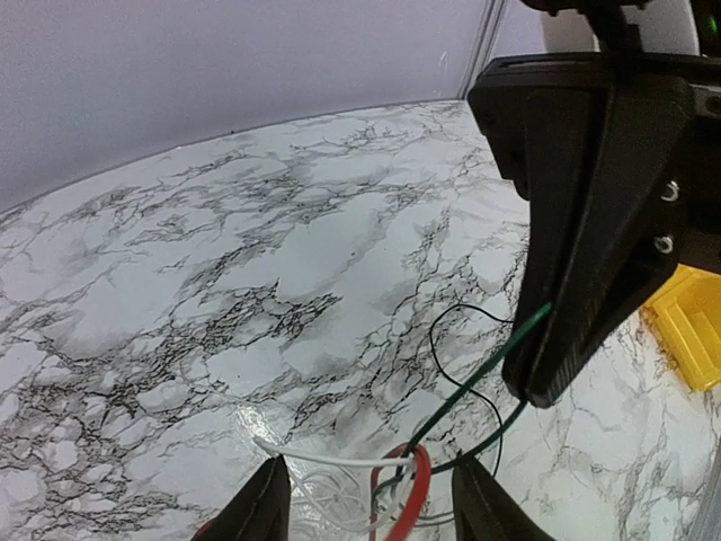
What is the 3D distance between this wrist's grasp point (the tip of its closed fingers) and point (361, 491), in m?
0.151

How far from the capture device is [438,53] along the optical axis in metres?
0.659

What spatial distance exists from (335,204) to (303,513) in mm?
308

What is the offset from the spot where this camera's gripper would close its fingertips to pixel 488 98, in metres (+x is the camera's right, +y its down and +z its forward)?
(0.038, -0.111, 0.017)

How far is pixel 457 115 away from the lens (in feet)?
2.206

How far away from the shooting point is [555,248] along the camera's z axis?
79mm

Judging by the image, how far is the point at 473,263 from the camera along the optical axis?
1.260ft

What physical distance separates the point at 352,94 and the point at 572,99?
596mm

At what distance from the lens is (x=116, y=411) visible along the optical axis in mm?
218

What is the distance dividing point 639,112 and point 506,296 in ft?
0.992

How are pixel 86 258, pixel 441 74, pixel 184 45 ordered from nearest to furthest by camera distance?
1. pixel 86 258
2. pixel 184 45
3. pixel 441 74

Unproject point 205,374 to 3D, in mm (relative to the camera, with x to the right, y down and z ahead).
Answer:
(-118, 70, 254)

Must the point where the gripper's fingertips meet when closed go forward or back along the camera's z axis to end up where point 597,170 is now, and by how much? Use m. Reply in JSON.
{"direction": "back", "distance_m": 0.018}

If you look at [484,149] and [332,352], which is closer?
[332,352]

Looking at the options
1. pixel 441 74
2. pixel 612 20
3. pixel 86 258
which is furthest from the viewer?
pixel 441 74

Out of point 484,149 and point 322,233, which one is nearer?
point 322,233

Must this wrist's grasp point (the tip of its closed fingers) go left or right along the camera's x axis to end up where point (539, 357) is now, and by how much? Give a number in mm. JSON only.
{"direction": "right", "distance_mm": 37}

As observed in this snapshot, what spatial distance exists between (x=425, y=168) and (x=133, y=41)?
1.366 feet

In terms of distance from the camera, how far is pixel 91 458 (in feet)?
0.627

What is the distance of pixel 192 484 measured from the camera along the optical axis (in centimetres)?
20.0

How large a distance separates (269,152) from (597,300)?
46.3 centimetres

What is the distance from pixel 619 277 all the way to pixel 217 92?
1.729 feet

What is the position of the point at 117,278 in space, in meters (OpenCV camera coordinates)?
(-0.226, 0.001, 0.293)

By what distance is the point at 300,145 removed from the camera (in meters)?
0.487

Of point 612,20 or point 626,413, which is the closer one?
point 612,20

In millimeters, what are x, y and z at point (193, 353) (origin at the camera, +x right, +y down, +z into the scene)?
(-132, 57, 263)

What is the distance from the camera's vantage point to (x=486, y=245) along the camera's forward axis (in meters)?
0.409
